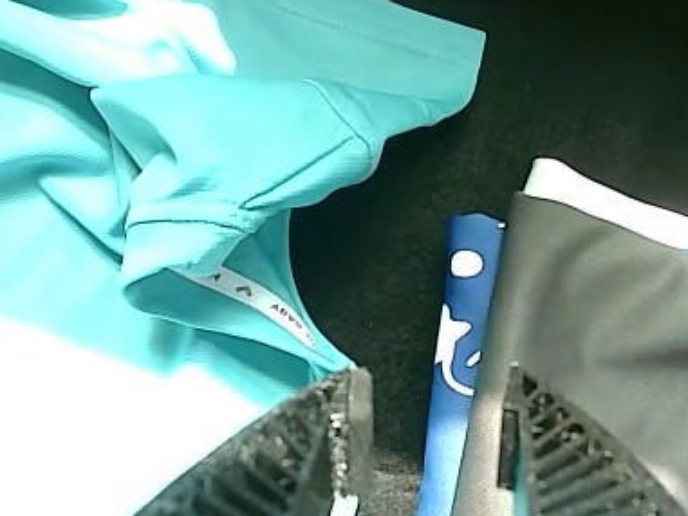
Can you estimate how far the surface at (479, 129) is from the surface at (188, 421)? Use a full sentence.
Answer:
In the real scene, the surface at (188, 421) and the surface at (479, 129) are separated by 6.4in, point to point.
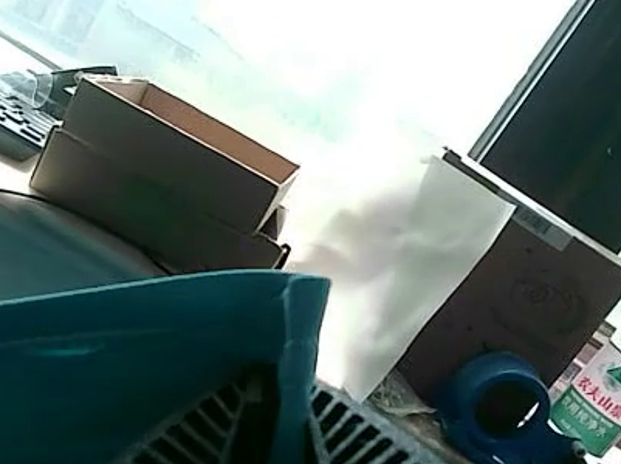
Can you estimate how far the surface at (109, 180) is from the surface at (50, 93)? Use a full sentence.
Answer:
In the real scene, the surface at (50, 93) and the surface at (109, 180) are separated by 9.7in, point to point.
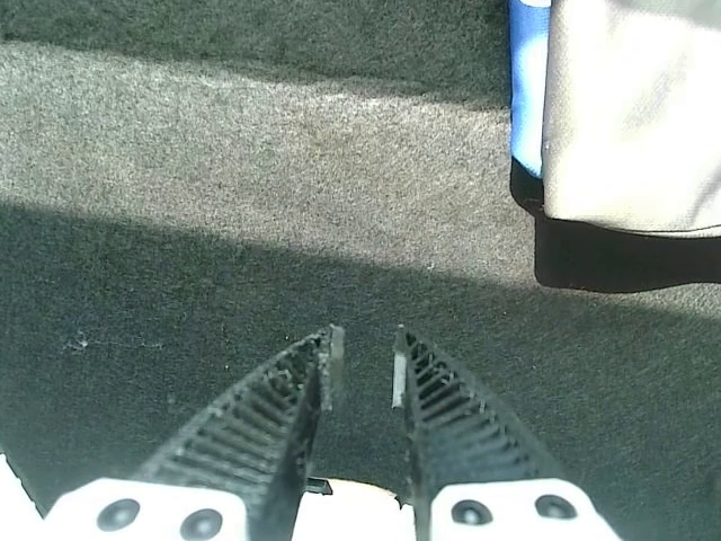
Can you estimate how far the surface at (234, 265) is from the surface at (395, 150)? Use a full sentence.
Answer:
In the real scene, the surface at (395, 150) and the surface at (234, 265) are separated by 4.0in, point to point.
